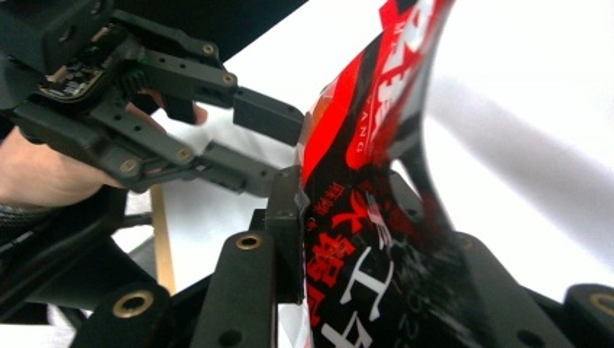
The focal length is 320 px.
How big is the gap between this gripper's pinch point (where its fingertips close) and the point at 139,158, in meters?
0.09

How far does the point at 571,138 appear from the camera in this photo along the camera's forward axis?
13.6cm

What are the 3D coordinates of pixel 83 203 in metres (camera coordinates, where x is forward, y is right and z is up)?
(0.241, -0.172, -0.023)

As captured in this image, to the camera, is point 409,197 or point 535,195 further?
point 535,195

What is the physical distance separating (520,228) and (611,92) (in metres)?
0.08

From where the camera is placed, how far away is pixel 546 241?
0.403 ft

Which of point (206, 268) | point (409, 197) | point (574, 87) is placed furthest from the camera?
point (206, 268)

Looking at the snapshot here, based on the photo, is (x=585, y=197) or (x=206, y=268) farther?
(x=206, y=268)

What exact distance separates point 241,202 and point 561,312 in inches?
6.84

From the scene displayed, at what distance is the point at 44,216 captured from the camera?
22.8 cm

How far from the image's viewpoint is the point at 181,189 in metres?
0.24

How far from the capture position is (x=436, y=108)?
0.17 metres

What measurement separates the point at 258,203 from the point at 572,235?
155mm

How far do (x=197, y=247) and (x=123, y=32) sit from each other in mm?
131

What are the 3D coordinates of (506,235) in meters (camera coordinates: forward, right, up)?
(0.130, 0.083, -0.026)

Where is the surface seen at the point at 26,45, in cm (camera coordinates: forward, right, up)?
(12.5, -11.1, 5.1)

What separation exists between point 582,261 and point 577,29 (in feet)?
0.40

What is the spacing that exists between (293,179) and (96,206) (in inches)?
8.30

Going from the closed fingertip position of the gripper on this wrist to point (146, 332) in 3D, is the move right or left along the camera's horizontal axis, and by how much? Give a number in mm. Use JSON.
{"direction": "left", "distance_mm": 35}

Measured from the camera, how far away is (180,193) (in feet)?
0.79

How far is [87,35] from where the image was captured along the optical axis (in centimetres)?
14.8

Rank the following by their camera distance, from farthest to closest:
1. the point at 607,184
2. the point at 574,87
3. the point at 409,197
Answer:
the point at 574,87 > the point at 607,184 > the point at 409,197

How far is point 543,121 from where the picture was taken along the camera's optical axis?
145 mm

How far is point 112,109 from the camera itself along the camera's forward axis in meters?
0.14

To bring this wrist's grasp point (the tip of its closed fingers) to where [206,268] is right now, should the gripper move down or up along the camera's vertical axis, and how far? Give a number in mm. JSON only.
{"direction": "down", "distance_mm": 52}

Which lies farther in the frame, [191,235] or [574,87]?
[191,235]

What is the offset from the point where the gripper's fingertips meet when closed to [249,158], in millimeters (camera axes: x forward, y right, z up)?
(35, -35, 13)
